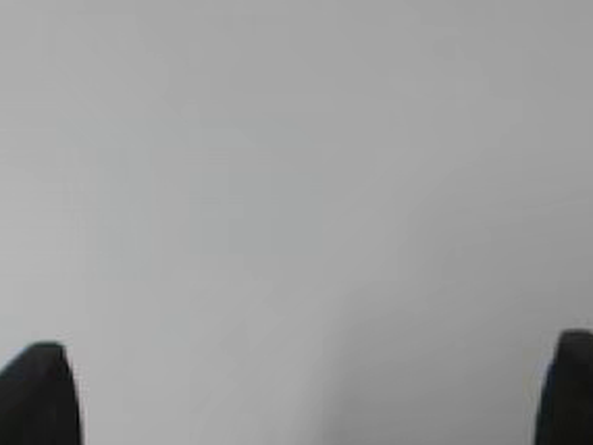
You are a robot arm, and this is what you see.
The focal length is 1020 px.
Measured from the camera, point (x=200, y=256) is 29 centimetres away.
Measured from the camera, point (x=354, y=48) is 29 centimetres away.
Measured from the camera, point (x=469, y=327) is 29 centimetres away.
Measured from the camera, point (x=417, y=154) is 29 centimetres away.
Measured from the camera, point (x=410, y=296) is 29 centimetres away.
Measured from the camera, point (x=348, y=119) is 29 centimetres away.
